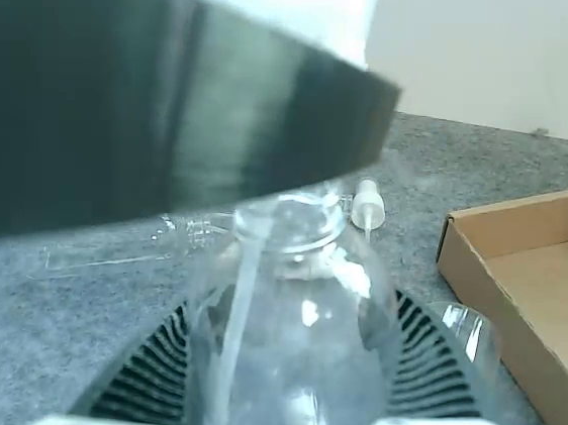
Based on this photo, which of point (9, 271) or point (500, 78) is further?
point (500, 78)

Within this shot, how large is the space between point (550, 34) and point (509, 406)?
0.305m

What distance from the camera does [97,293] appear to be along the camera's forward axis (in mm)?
282

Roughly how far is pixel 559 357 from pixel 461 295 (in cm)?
7.1

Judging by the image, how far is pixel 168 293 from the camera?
278 mm

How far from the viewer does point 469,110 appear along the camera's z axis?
43.2 centimetres

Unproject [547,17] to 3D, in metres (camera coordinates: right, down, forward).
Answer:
(0.214, -0.159, 0.362)

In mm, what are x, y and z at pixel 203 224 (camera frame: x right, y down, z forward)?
(-58, 9, 329)

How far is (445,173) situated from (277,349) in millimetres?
321

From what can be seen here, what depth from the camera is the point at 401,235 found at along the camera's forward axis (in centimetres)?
31.2

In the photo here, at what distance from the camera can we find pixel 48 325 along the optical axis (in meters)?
0.264

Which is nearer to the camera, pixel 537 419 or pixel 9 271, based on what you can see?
pixel 537 419

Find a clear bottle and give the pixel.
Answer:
(285, 332)

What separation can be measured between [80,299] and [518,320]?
9.46 inches

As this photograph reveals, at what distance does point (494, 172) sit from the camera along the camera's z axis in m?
0.369

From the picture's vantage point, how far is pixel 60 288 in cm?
28.6

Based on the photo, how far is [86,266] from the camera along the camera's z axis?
300 millimetres

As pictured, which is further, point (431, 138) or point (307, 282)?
point (431, 138)
